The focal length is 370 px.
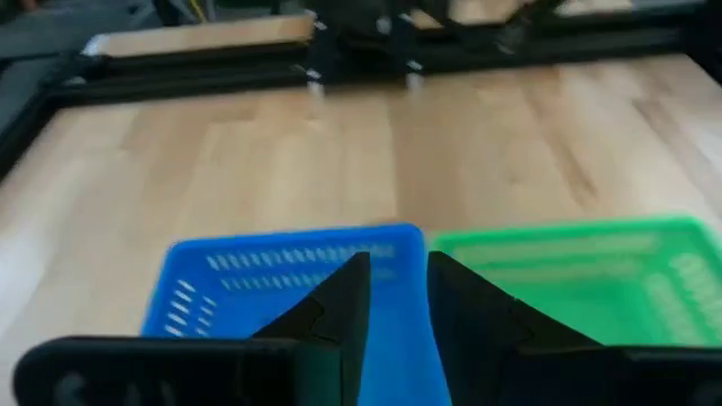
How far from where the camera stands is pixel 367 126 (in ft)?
1.177

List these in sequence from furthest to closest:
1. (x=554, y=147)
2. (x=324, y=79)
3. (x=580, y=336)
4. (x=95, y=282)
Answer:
1. (x=324, y=79)
2. (x=554, y=147)
3. (x=95, y=282)
4. (x=580, y=336)

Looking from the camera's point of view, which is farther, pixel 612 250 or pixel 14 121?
pixel 14 121

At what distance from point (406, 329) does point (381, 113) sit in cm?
22.3

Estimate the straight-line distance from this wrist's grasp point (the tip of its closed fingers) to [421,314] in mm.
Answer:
108

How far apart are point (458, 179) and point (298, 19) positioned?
35.3cm

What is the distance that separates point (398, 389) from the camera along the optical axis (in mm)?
212

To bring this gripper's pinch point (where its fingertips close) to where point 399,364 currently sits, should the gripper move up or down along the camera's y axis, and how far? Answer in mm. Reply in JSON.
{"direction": "down", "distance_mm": 77}

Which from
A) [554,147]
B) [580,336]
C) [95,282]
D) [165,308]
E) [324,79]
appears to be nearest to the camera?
[580,336]

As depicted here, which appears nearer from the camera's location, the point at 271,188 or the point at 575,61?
the point at 271,188

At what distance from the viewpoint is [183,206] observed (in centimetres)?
31.4

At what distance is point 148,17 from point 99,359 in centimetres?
307.3

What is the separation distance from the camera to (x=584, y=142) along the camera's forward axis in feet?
1.059

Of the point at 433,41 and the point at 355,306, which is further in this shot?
the point at 433,41

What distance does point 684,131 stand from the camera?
0.322 metres

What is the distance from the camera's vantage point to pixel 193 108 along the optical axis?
40.2cm

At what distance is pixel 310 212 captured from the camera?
300 mm

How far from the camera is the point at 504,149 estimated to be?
1.066ft

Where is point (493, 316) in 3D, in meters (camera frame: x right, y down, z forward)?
(0.024, 0.020, 0.068)

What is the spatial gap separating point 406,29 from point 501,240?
28.6 centimetres

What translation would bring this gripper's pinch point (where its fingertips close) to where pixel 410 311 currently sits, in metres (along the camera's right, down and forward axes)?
(0.018, 0.047, 0.119)

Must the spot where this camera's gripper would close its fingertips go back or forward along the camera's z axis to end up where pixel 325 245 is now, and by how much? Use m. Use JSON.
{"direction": "forward", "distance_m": 0.112}

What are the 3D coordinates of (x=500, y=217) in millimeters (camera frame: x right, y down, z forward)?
(105, 8, 282)

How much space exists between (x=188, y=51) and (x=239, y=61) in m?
0.071

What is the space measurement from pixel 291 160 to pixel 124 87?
23.7cm

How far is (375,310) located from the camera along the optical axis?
0.790 feet

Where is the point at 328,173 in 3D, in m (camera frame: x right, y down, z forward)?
(-0.031, -0.030, 0.325)
